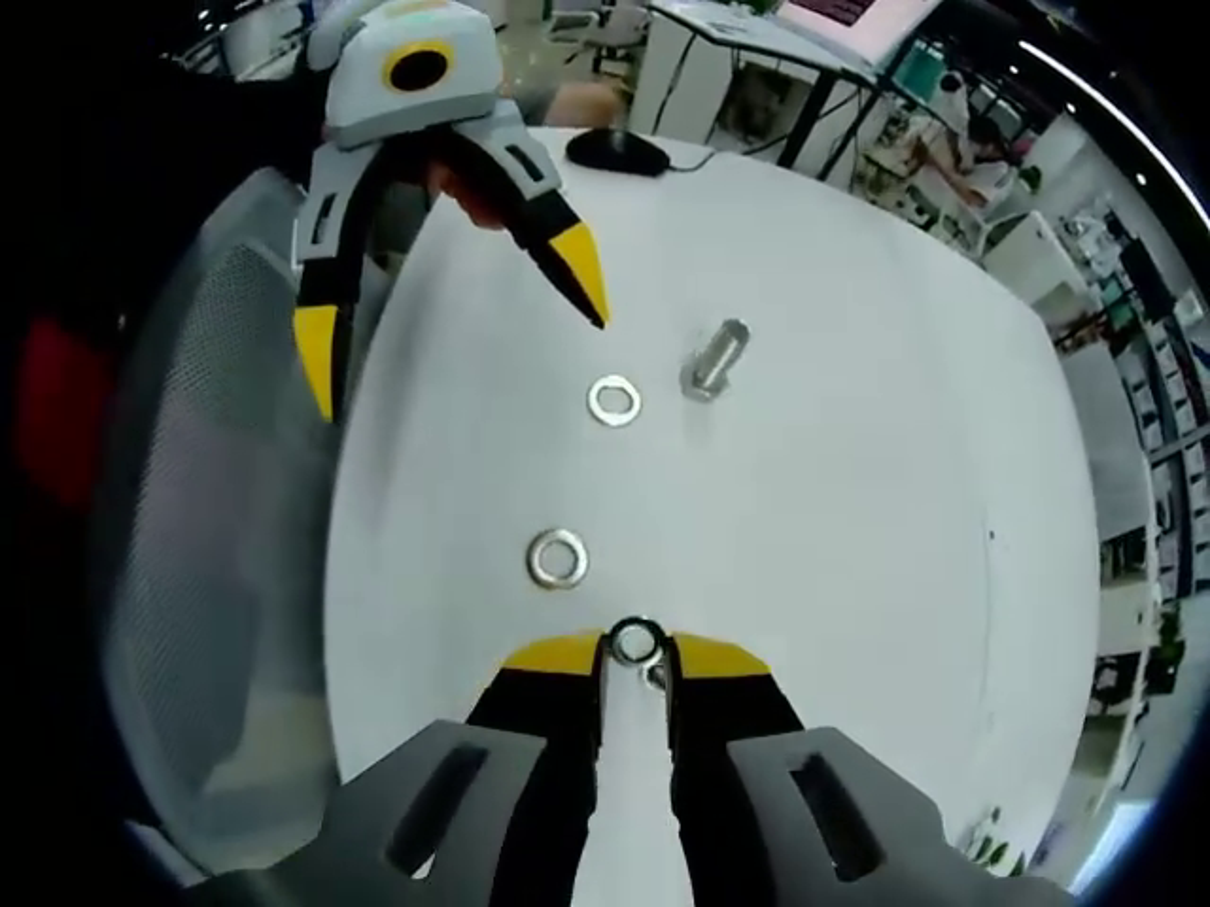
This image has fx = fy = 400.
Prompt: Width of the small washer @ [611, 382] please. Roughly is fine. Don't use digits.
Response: thirty-three millimetres

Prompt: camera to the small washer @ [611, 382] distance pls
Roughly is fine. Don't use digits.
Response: two hundred sixty-four millimetres

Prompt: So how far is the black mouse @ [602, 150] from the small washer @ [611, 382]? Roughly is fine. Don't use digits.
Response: two hundred seventy-seven millimetres

